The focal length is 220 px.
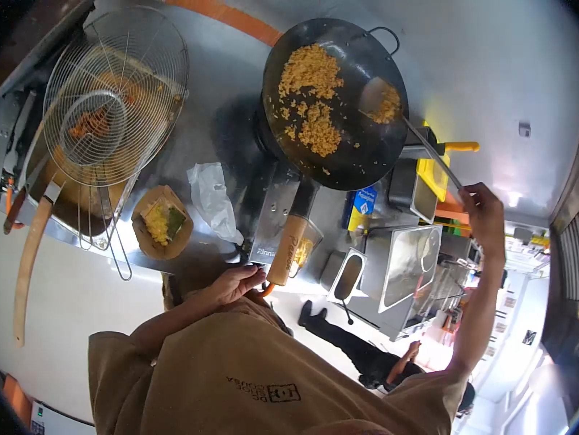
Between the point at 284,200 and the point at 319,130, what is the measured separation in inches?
7.33

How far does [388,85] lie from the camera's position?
1.195ft

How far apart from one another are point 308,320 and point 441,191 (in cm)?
144.4

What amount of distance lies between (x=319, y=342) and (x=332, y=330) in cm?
22.1

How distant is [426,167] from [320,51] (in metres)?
0.618

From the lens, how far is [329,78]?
1.511 feet

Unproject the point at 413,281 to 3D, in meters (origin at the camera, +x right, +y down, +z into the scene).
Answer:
(0.645, 0.336, 0.996)

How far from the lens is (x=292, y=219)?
0.394 m

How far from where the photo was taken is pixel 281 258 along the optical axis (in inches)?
14.89

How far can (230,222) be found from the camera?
0.515 m

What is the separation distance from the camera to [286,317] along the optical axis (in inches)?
73.48

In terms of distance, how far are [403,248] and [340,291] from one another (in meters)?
0.482

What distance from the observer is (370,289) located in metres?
0.859

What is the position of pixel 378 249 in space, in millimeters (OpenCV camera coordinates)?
(355, 127, 832)

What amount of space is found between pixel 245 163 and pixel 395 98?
42.7cm

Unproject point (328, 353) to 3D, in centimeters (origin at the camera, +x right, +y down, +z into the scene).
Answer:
(25.0, 89.6, 124.6)

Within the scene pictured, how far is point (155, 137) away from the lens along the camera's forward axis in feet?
0.943

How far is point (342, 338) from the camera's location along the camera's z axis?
150.9cm
